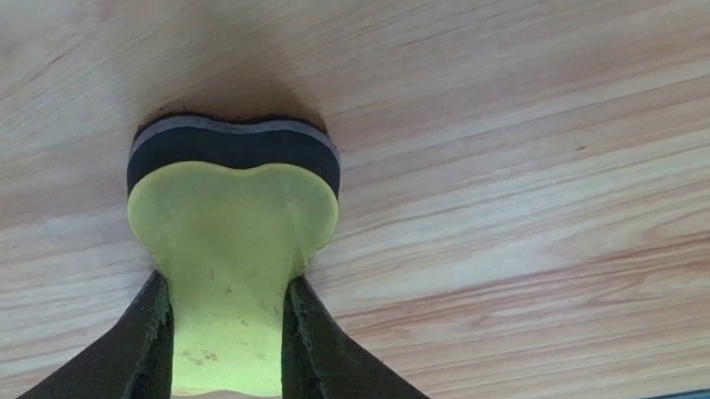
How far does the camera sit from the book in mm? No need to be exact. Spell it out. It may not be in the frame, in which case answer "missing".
missing
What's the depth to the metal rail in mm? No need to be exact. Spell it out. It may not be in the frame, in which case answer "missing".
missing
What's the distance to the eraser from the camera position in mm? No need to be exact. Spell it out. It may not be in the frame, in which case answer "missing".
one hundred twenty-nine millimetres
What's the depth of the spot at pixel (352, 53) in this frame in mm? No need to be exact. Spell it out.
one hundred twenty-eight millimetres
